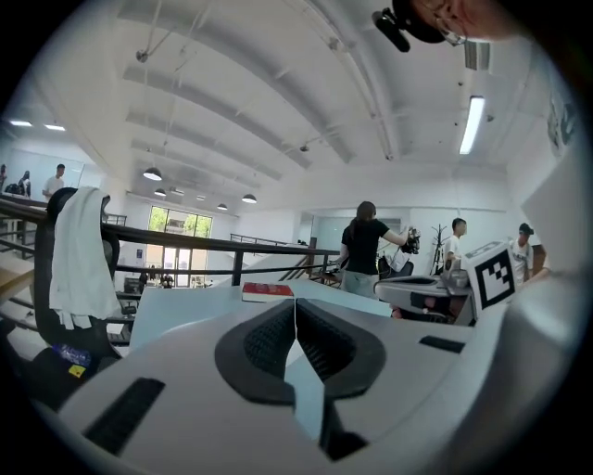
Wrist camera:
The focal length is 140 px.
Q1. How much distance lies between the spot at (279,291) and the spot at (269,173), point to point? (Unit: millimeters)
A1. It comes to 5226 mm.

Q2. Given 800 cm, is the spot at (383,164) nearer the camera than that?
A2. yes

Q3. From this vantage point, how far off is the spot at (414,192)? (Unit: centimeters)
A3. Its depth is about 264.7 cm.

